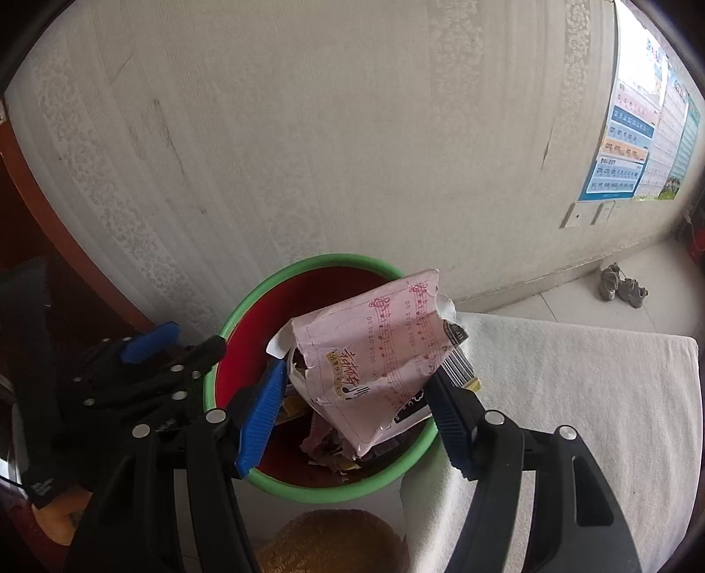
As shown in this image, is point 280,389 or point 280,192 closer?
point 280,389

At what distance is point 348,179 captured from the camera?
33.6 cm

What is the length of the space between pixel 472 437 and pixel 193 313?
58.6 cm

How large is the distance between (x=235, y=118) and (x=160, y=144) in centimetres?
9.4

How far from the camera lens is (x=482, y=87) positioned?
230 millimetres

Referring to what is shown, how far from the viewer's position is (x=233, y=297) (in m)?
0.50

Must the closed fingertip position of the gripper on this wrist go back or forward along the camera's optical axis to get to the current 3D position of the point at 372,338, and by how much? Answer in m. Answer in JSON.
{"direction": "back", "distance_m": 0.019}

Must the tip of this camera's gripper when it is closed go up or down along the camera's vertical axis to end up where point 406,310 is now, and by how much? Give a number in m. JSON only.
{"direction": "up", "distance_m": 0.031}

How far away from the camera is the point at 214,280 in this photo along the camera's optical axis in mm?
446

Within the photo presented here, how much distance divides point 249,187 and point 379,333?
0.29 m

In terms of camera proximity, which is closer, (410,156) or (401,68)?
(401,68)

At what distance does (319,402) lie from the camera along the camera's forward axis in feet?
0.34

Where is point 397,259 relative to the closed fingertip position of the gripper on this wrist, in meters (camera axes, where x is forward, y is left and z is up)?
(0.388, -0.085, 0.109)

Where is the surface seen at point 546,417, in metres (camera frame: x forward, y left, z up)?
(0.200, -0.193, -0.120)

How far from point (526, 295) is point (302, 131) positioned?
33.09 inches

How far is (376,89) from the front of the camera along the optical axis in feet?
0.75

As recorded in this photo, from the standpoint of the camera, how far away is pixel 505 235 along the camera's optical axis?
0.52 meters

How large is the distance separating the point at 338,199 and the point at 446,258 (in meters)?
0.29

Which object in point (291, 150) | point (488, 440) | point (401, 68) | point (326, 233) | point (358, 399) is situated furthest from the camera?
point (326, 233)

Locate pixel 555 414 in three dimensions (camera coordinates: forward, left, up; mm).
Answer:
(199, -206, -119)

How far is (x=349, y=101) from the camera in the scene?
23.8 centimetres

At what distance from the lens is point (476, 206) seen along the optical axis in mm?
426

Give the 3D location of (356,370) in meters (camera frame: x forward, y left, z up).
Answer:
(0.106, -0.002, -0.029)

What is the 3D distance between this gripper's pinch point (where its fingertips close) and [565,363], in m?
0.26

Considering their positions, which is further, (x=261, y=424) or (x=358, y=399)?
(x=358, y=399)

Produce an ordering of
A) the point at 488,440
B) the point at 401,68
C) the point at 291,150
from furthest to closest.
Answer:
the point at 291,150
the point at 401,68
the point at 488,440

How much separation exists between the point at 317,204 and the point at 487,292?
22.79 inches
